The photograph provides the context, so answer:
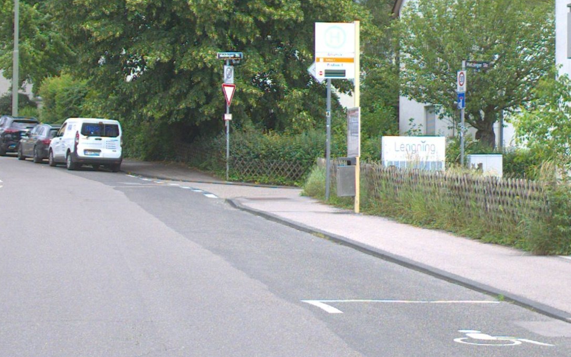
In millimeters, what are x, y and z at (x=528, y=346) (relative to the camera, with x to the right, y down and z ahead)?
(1830, 1253, 13592)

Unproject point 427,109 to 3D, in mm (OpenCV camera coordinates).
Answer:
(5806, -2817, 73560)

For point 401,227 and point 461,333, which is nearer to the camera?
point 461,333

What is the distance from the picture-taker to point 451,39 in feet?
196

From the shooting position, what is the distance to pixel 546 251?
2197 cm

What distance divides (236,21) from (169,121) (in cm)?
462

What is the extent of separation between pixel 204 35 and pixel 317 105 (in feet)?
14.6

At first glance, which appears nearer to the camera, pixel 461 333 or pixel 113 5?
pixel 461 333

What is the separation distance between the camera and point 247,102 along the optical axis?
2340 inches

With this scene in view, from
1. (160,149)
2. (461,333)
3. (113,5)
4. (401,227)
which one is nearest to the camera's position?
(461,333)

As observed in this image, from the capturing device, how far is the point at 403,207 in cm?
3188

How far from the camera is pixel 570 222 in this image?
2185cm

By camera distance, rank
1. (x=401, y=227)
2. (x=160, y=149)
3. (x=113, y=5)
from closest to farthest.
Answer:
(x=401, y=227)
(x=113, y=5)
(x=160, y=149)

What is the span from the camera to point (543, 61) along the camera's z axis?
58.9 m

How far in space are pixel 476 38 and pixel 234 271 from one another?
4069 centimetres

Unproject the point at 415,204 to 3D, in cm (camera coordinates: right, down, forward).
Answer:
(223, 45, 3094)

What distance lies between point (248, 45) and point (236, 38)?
0.46 metres

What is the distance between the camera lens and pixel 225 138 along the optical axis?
205ft

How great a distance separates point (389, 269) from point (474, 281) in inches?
88.4

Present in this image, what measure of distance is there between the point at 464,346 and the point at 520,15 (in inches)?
1845

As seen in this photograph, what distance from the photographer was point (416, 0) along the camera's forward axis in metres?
74.2

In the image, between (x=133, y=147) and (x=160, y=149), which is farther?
(x=160, y=149)

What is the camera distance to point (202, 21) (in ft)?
201
